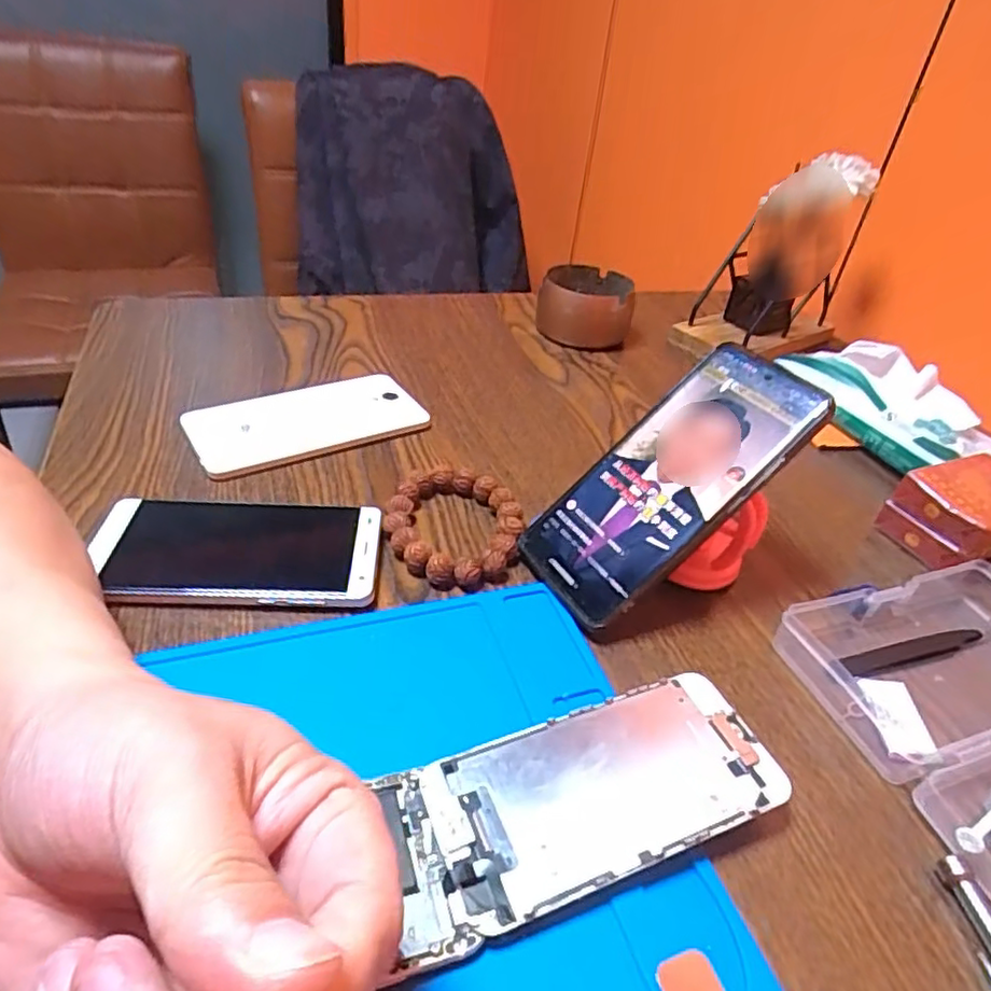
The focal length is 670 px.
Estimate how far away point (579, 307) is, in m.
0.593
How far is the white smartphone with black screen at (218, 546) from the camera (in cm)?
34.7
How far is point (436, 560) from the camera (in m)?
0.373
